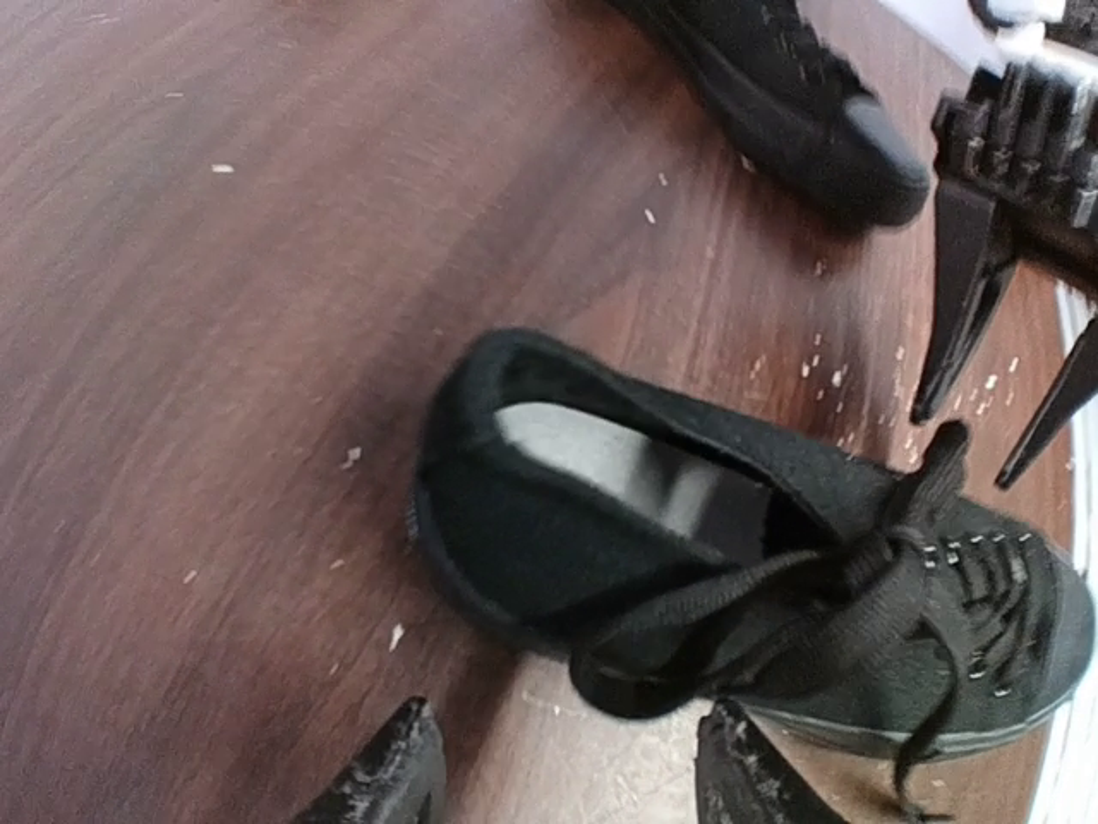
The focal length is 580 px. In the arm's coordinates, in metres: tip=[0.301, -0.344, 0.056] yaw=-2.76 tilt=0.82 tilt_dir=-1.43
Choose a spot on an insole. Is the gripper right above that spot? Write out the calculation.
Insole: at (699, 498)
Going straight down, the gripper lands at: (524, 701)
Offset right in the picture ≈ 0.033 m
Offset up in the picture ≈ 0.047 m
Picture right, in the arm's axes = (cos(yaw), sin(yaw)) = (cos(-2.76), sin(-2.76)) = (-0.928, -0.372)
Picture up, in the arm's axes = (-sin(yaw), cos(yaw)) = (0.372, -0.928)
Move = offset right * picture right + offset up * picture up = 0.033 * (-0.928, -0.372) + 0.047 * (0.372, -0.928) = (-0.013, -0.056) m
Goal = tip + move = (0.301, -0.344) + (-0.013, -0.056) = (0.288, -0.400) m
Distance to move = sqrt((-0.013)^2 + (-0.056)^2) = 0.057 m
Lined up (within 0.02 m)? 0.057 >= 0.02, so no
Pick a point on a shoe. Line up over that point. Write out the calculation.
Shoe: at (791, 103)
Going straight down, the gripper lands at: (524, 701)
Offset right in the picture ≈ 0.097 m
Offset up in the picture ≈ 0.212 m
Picture right, in the arm's axes = (cos(yaw), sin(yaw)) = (cos(-2.76), sin(-2.76)) = (-0.928, -0.372)
Picture up, in the arm's axes = (-sin(yaw), cos(yaw)) = (0.372, -0.928)
Move = offset right * picture right + offset up * picture up = 0.097 * (-0.928, -0.372) + 0.212 * (0.372, -0.928) = (-0.011, -0.233) m
Goal = tip + move = (0.301, -0.344) + (-0.011, -0.233) = (0.290, -0.577) m
Distance to move = sqrt((-0.011)^2 + (-0.233)^2) = 0.233 m
Lined up before moving (within 0.02 m)? 0.233 >= 0.02, so no
